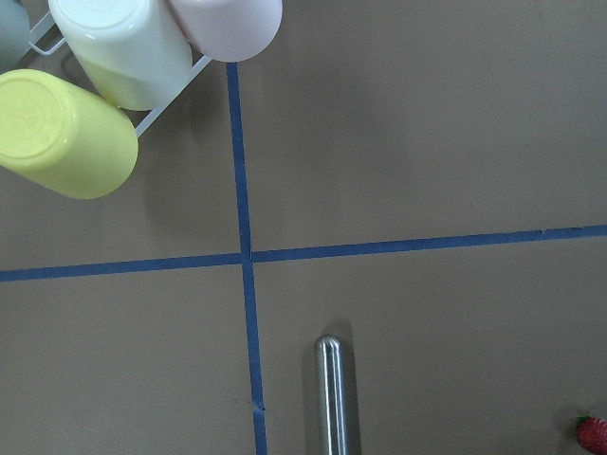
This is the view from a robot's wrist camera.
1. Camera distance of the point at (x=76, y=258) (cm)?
40
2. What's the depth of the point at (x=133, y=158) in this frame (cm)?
32
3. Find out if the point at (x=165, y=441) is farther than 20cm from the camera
yes
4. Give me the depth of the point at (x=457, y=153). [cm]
39
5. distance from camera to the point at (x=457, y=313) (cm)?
39
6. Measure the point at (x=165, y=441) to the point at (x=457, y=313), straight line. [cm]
29
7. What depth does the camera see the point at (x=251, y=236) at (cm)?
40
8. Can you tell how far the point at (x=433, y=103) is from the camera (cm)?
39
